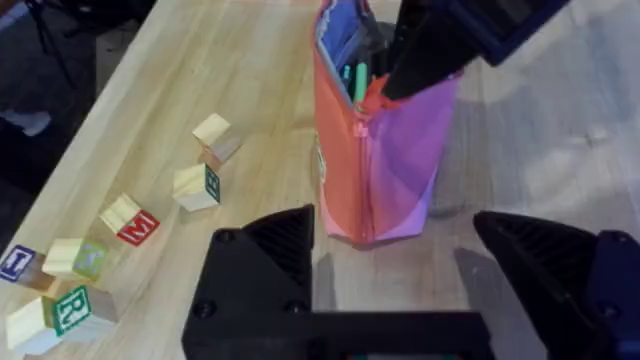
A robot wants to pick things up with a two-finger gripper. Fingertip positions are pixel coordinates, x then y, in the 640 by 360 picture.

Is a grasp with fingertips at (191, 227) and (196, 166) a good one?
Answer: Yes

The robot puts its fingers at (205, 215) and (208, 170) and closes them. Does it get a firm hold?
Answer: Yes

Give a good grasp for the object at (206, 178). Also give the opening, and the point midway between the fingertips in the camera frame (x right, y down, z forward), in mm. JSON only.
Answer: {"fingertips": [[200, 221], [226, 167]], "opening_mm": 57, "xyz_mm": [-95, 8, 335]}

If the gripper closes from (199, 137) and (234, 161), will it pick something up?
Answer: Yes

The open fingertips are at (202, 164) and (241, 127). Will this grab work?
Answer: Yes

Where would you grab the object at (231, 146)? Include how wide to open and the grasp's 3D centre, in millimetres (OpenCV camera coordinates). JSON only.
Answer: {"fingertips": [[199, 163], [242, 127]], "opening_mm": 56, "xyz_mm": [-96, -40, 365]}

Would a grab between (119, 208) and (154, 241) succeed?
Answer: Yes

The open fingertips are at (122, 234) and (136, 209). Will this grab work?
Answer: No

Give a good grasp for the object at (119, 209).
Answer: [[115, 247], [142, 197]]

